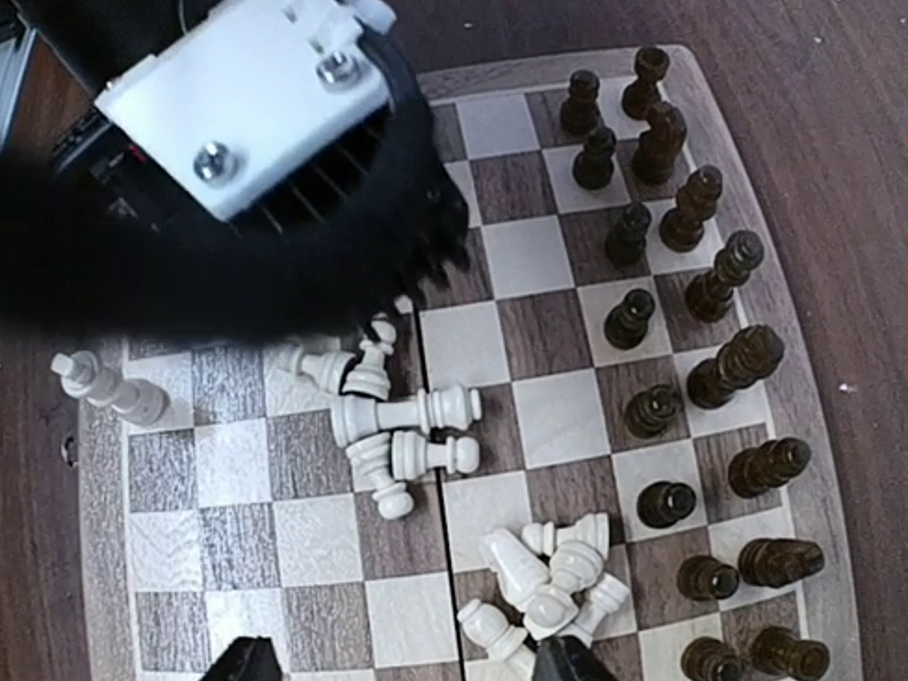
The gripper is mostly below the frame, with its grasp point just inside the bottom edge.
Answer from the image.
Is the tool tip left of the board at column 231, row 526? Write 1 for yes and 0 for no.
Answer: 0
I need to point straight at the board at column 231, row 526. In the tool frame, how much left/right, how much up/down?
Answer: 6.0 cm left and 6.0 cm down
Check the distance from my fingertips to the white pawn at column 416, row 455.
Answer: 11.3 cm
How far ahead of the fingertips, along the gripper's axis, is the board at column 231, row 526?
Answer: 10.4 cm
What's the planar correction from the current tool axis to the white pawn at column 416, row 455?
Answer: 0.5 cm right and 3.1 cm down
